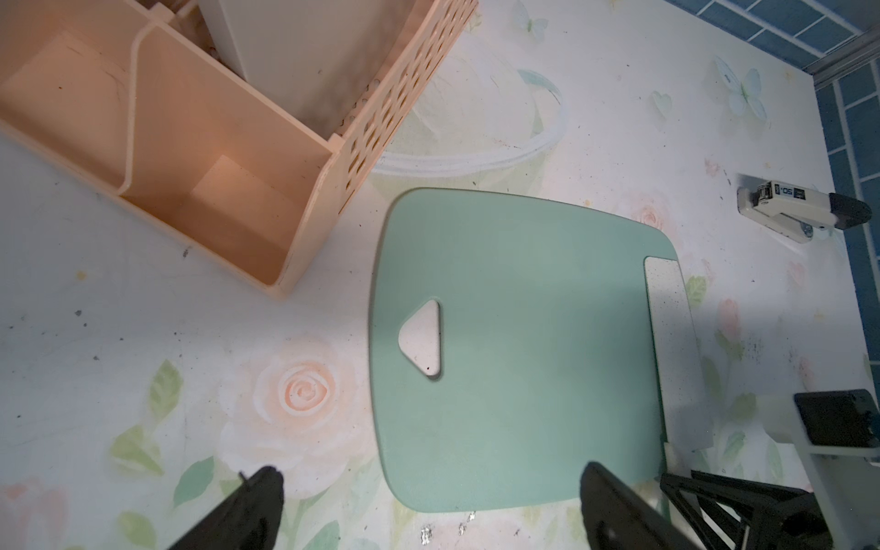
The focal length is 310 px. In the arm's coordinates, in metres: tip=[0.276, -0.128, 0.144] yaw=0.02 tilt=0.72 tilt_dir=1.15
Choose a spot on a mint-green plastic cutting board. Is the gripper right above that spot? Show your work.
Mint-green plastic cutting board: pixel (542, 399)
Where the gripper would land: (368, 393)
Offset right in the image: about 0.147 m
Offset up in the image: about -0.013 m
Image right, in the arm's axes = (cos(yaw), sin(yaw)) = (cos(0.02), sin(0.02)) = (1.000, 0.020)
Image up, in the arm's axes = (-sin(yaw), cos(yaw)) = (-0.020, 1.000)
Move = offset right * image right + offset up * image up = 0.147 * (1.000, 0.020) + (-0.013) * (-0.020, 1.000) = (0.147, -0.010) m
Goal = tip + move = (0.276, -0.128) + (0.147, -0.010) = (0.423, -0.138) m
Length of the move = sqrt(0.147^2 + (-0.010)^2) = 0.147 m
Lined up (within 0.02 m)? 0.147 >= 0.02, so no
